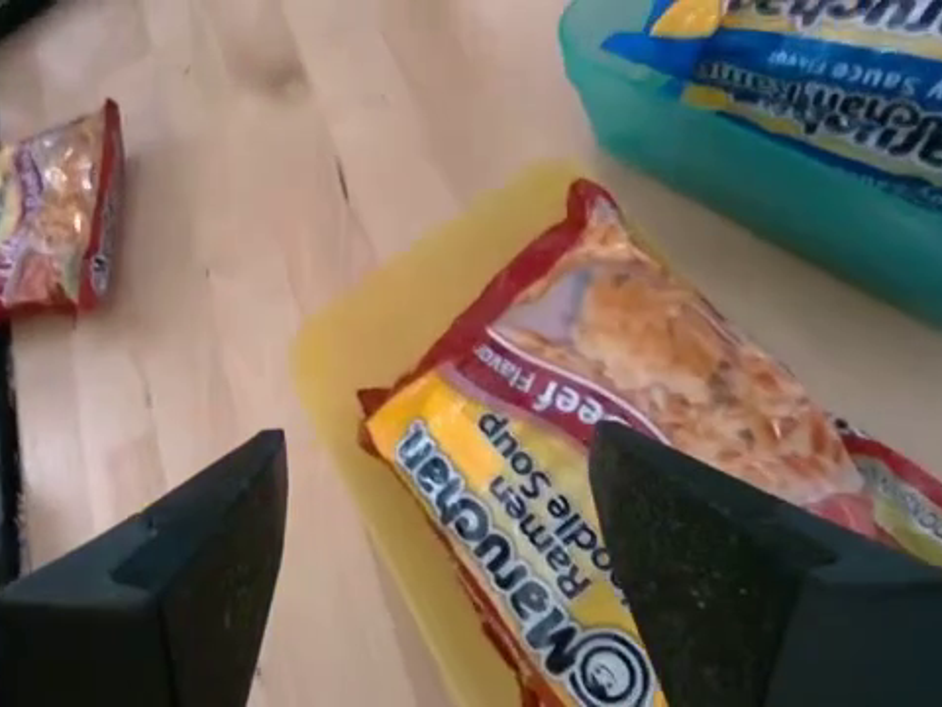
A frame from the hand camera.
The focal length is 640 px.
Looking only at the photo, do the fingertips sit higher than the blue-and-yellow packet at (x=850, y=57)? No.
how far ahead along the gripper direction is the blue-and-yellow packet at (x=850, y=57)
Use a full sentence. The gripper's remaining advance to be level with the blue-and-yellow packet at (x=850, y=57) is 9.3 cm.
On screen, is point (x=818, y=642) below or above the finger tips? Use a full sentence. In the 2D image, point (x=818, y=642) is below the finger tips.
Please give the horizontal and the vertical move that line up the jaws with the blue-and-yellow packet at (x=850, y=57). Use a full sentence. To aim the arm at the blue-and-yellow packet at (x=850, y=57), jog it 11.7 cm right and 7.1 cm up.
